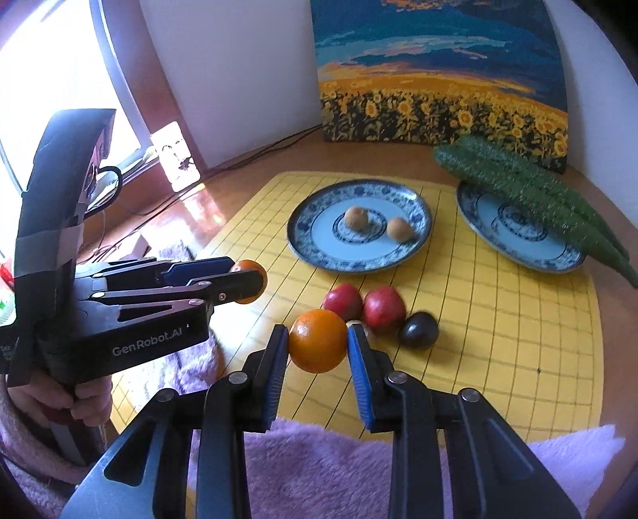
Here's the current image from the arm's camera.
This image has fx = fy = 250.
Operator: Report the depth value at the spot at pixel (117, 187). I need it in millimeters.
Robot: 117 mm
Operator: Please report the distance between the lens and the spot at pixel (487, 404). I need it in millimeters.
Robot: 57 mm
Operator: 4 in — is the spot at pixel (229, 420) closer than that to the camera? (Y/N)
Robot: Y
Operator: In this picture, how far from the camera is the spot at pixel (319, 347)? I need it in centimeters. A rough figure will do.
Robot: 11 cm
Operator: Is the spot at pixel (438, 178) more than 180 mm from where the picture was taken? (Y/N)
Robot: Y
